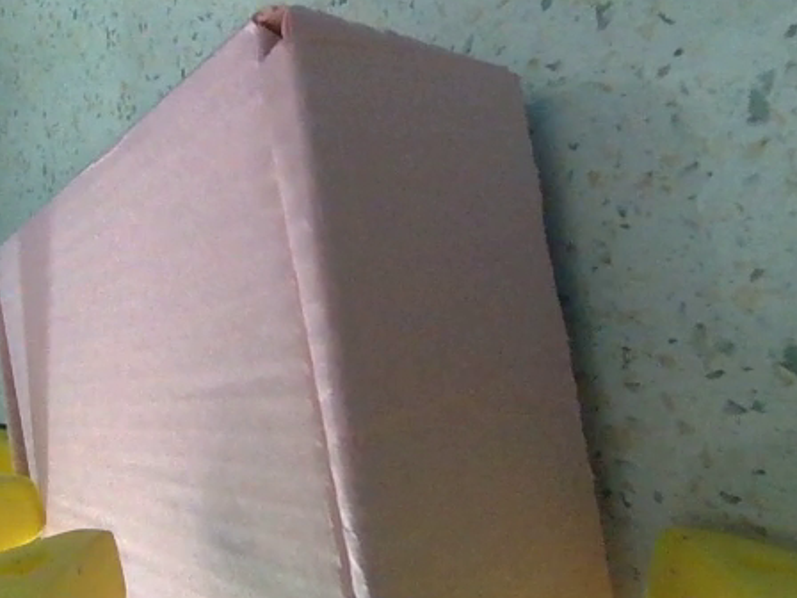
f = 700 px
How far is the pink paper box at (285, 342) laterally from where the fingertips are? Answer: Maybe 1.2 cm to the left.
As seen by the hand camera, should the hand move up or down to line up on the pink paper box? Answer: That's a move up.
